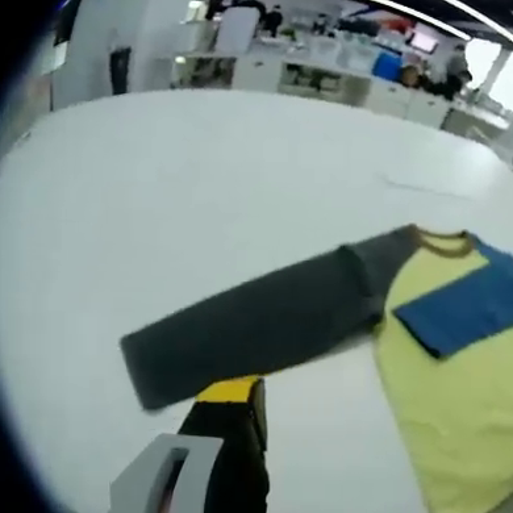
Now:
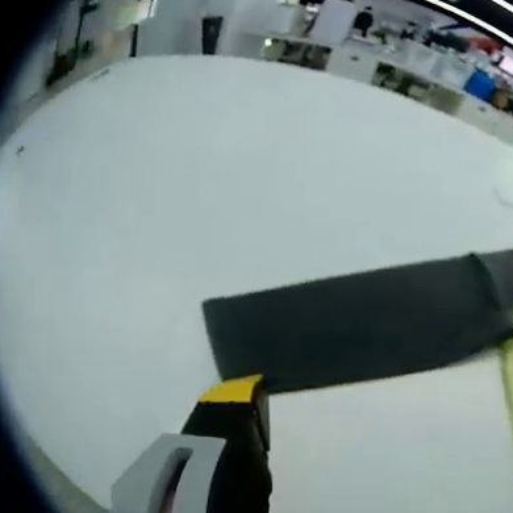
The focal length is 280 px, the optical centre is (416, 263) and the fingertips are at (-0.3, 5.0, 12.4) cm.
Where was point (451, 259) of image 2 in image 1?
[324, 255]
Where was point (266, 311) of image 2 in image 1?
[165, 337]
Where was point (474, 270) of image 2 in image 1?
[344, 261]
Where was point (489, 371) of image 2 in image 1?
[362, 357]
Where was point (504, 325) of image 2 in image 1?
[370, 311]
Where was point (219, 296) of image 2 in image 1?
[133, 331]
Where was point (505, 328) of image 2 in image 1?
[370, 313]
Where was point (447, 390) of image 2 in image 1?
[323, 380]
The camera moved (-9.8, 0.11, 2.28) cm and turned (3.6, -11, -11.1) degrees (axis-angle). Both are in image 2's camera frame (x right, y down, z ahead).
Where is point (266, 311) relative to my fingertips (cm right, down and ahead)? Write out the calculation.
In image 1: (165, 337)
Lens distortion: too large to triangulate
Depth ≈ 20.4 cm
Right of the camera ≈ -12.3 cm
Down from the camera ≈ 3.9 cm
From the fingertips = (right, down, depth) - fingertips = (-12.3, 3.9, 20.4) - (-0.3, 5.0, 12.4) = (-12.0, -1.1, 8.0) cm
Is that point where the fingertips would close? no
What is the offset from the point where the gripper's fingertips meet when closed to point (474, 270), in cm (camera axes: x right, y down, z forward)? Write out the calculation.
In image 1: (344, 261)
Lens distortion: small
Corrected for the turn = (344, 261) rotated by (-3.6, 11, 11.1) degrees = (399, 270)
Shift in x = 399 - 474 = -75 px
Pixels from centre = 399 - 416 = -17 px
Depth = (focal length * move right - pixels from centre * move ahead) / shift = (280 * (-9.8) - (-17) * 2.28) / (-75) = (-2744 - (-38.76)) / (-75) = -2705.24 / (-75) = 36.1 cm
Right of the camera = (x - centre x) * depth / focal length = (474 - 416) * 36.1 / 280 = 7.5 cm
Down from the camera = (y - centre y) * depth / focal length = (270 - 263) * 36.1 / 280 = 0.9 cm
From the fingertips = (right, down, depth) - fingertips = (7.5, 0.9, 36.1) - (-0.3, 5.0, 12.4) = (7.8, -4.1, 23.7) cm
Is that point where the fingertips would close? no
